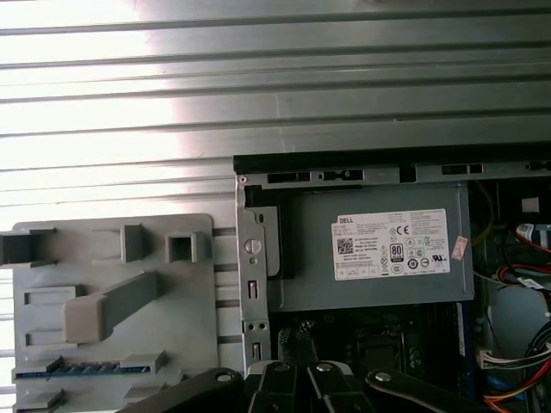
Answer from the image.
Find out if the spot at (503, 172) is farther than 100 millimetres from the camera
Return a boolean.
True
The spot at (271, 202) from the stick seen at (86, 369), distance? (Unit: millimetres)
Around 291 millimetres
Work out how far the stick seen at (86, 369) is from the camera's viewpoint. (Unit: millimetres)
Around 350 millimetres
How far into the scene is the spot at (281, 132), counting from the camera? (Unit: millimetres)
Around 385 millimetres
Roughly how far is the spot at (281, 132) from the spot at (167, 344) in the actual scene? (Unit: millimetres)
Around 264 millimetres
What's the z-distance of the spot at (498, 348) from the camera? (Unit: millimetres)
Around 363 millimetres
